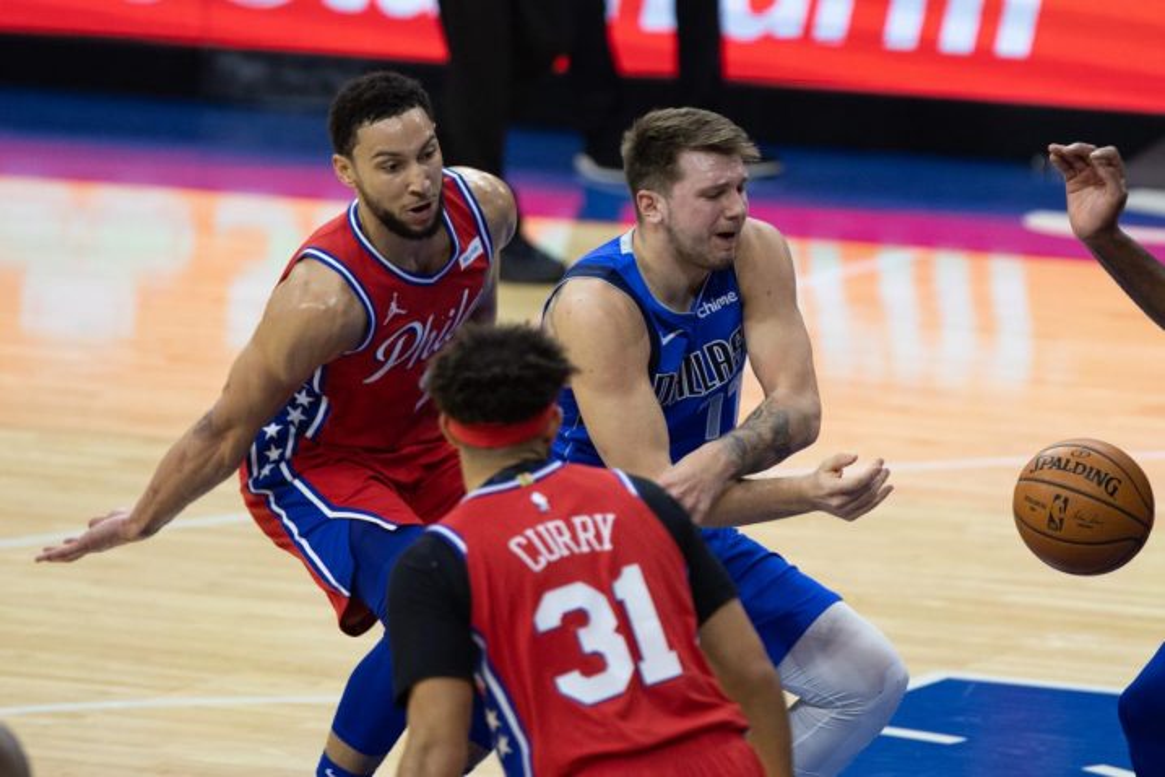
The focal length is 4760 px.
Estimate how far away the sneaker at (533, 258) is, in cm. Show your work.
Opposite edges: (499, 265), (566, 265)
Physical span across the view ≈ 32.8 cm
Span in the image = 566 - 499 = 67 px
Depth = focal length · physical span / span in the image = 4760 · 32.8 / 67 = 2330.3 cm
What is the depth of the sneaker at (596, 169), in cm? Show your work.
Opposite edges: (573, 161), (625, 183)
Physical span across the view ≈ 36.5 cm
Span in the image = √((625 - 573)² + (183 - 161)²) = 56 px
Depth = focal length · physical span / span in the image = 4760 · 36.5 / 56 = 3102.5 cm
